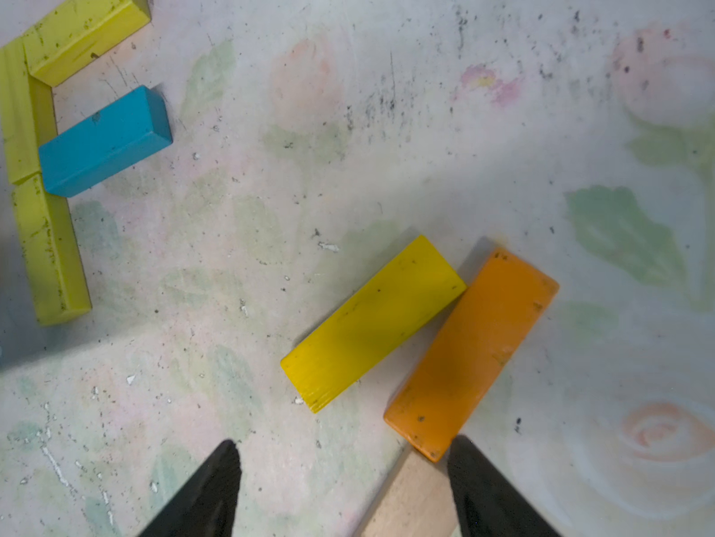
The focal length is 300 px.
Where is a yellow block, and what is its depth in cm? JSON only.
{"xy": [418, 284], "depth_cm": 13.6}
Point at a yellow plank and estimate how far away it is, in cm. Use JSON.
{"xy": [48, 241], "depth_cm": 19.7}
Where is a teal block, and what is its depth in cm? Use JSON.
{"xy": [122, 133], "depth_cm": 18.2}
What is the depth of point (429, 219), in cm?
14.9
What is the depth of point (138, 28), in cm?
20.0
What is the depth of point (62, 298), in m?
0.192
